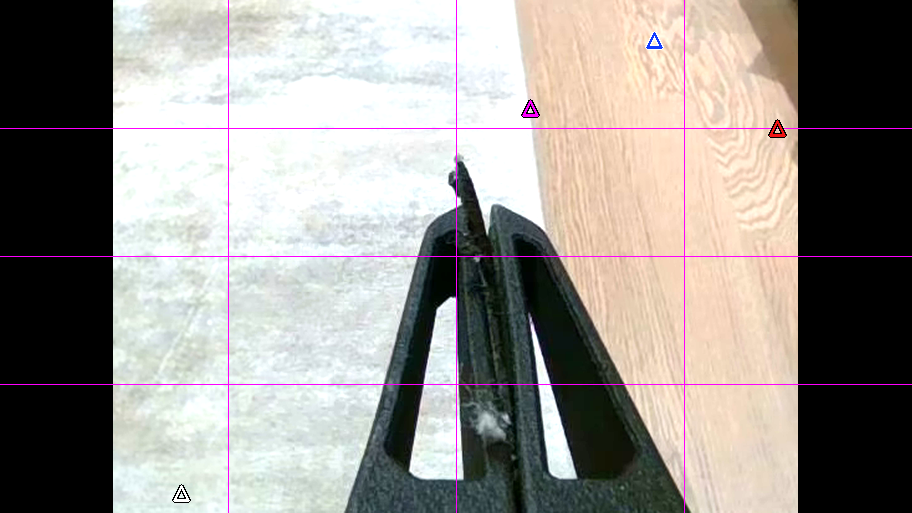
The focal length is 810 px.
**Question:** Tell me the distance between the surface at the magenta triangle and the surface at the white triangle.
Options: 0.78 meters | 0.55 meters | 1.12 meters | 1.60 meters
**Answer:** 0.78 meters

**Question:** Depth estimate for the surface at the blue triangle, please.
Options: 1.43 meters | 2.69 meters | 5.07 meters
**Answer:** 1.43 meters

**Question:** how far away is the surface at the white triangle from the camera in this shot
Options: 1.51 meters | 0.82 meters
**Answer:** 0.82 meters

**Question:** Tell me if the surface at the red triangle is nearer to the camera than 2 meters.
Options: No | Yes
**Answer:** Yes

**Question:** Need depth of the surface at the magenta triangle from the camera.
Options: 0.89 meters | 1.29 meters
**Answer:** 1.29 meters

